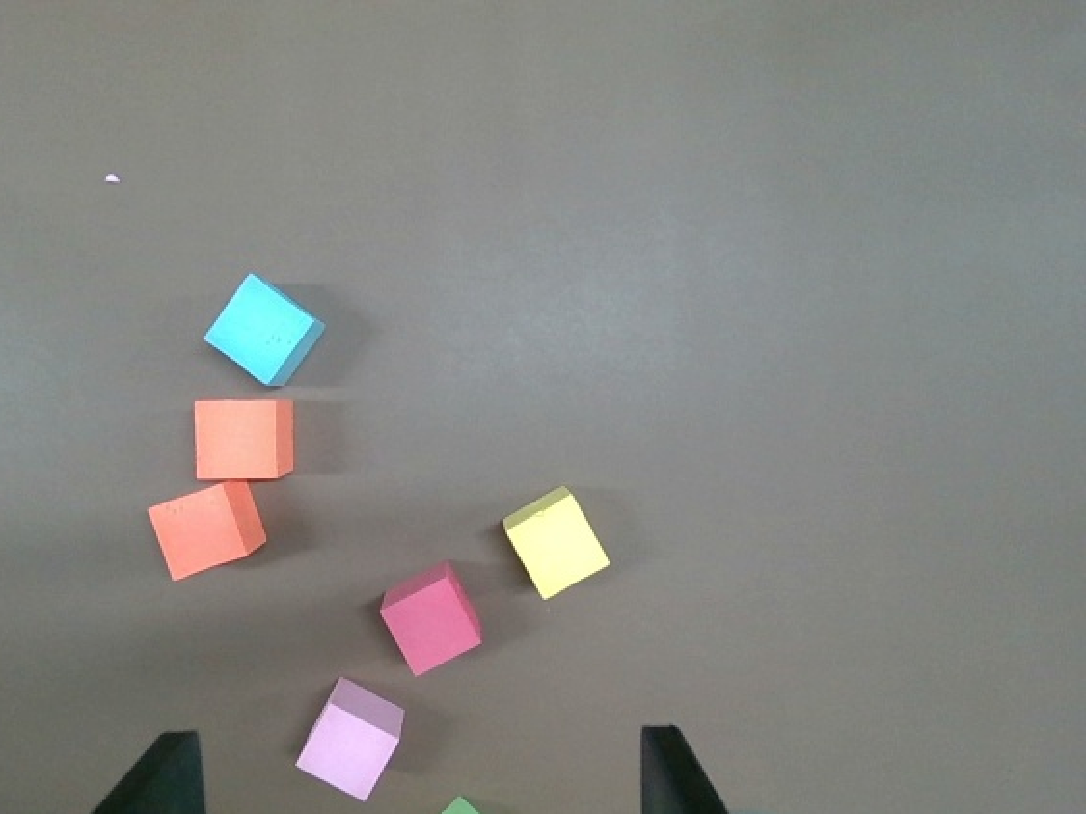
the blue block @ (x=265, y=332) observed depth - 55.7 centimeters
the orange block @ (x=209, y=529) measured width - 7.7 centimeters
width (the blue block @ (x=265, y=332)) - 6.7 centimeters
estimated depth of the orange block @ (x=209, y=529) - 56.1 centimeters
